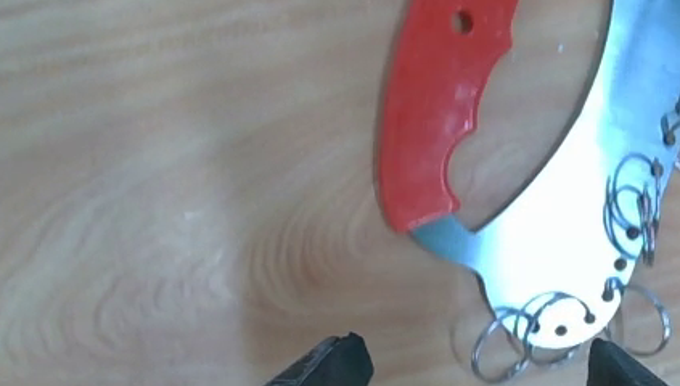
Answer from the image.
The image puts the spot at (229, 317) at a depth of 19.5 centimetres.
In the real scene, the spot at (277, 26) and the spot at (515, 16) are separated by 6.6 centimetres, point to point.
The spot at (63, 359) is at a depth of 19.4 centimetres.
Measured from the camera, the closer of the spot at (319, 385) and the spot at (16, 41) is the spot at (319, 385).
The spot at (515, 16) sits 19.8 centimetres from the camera.
